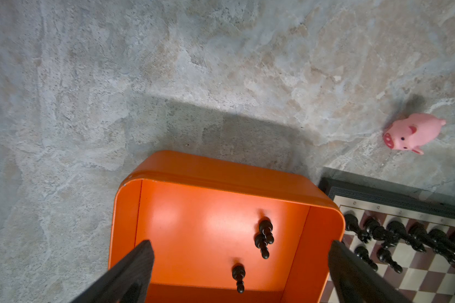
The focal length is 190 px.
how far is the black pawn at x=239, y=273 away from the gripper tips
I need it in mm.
149 millimetres
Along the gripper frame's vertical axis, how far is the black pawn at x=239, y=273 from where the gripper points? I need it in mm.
down by 133 millimetres
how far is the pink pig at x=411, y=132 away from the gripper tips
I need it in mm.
201 millimetres
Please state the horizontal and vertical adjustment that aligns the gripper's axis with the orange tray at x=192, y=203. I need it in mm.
left by 49 millimetres, down by 53 millimetres
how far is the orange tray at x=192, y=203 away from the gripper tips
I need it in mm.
113 millimetres
